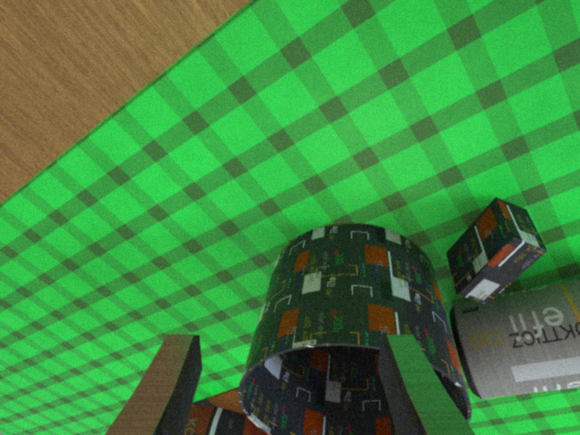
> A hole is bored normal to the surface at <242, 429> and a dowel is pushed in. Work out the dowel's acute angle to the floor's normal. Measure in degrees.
86°
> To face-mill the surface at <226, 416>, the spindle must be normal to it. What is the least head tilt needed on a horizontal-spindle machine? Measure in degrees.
8°
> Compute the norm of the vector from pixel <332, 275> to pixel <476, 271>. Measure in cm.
9 cm
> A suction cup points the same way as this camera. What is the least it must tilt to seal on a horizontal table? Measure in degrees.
39°
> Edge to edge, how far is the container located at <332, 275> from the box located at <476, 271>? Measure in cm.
1 cm
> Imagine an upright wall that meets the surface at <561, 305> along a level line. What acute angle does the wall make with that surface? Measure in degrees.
4°
